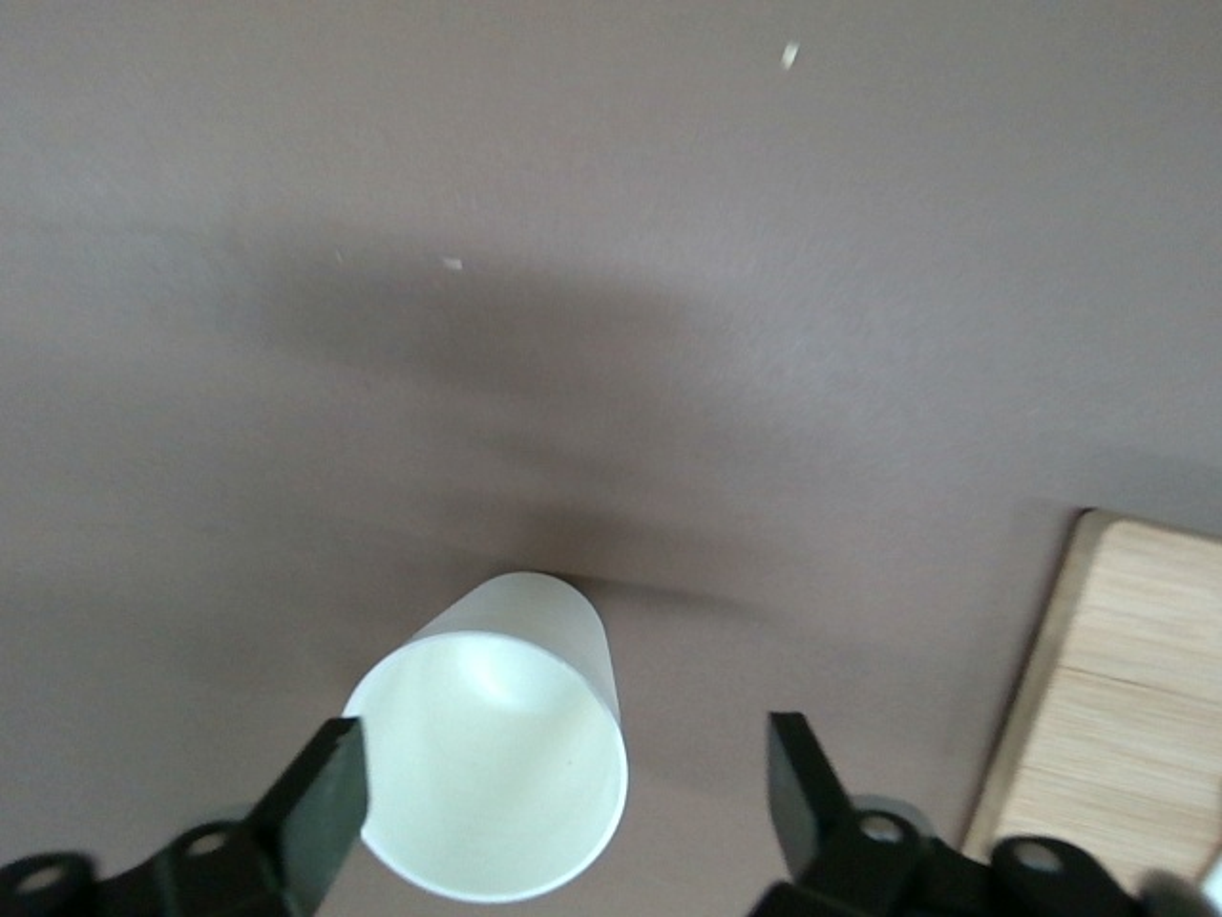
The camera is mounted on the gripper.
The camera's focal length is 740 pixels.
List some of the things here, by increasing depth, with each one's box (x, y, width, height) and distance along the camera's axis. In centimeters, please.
- white cup: [344, 573, 284, 331]; 24.0 cm
- wooden cutting board: [964, 512, 258, 378]; 24.7 cm

